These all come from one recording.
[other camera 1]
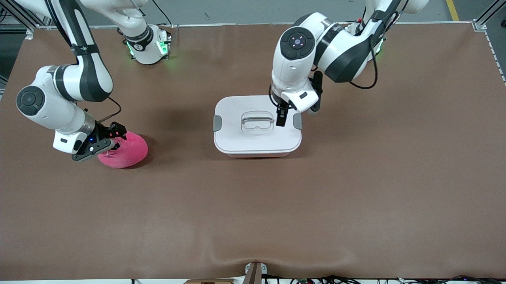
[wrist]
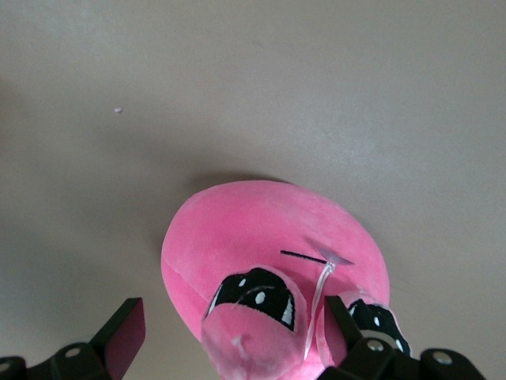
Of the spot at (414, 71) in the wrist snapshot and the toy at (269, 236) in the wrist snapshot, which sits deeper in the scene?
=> the spot at (414, 71) in the wrist snapshot
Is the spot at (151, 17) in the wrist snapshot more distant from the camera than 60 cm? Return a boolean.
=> false
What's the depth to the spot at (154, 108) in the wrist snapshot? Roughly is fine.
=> 30 cm
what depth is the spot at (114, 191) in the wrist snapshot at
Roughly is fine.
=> 31 cm
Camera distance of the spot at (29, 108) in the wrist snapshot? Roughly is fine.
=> 30 cm
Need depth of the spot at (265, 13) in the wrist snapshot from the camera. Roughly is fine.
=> 28 cm
